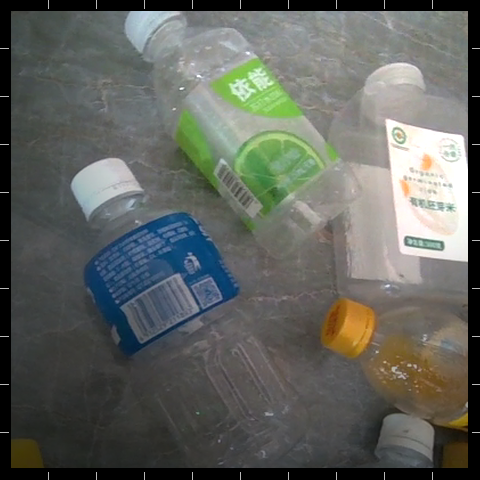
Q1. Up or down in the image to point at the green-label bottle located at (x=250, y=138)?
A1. up

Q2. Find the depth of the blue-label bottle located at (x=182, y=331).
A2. about 7.5 inches

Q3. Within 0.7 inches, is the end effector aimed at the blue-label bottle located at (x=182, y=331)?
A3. no

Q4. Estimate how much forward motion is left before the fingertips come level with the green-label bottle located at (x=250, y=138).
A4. about 6.8 inches

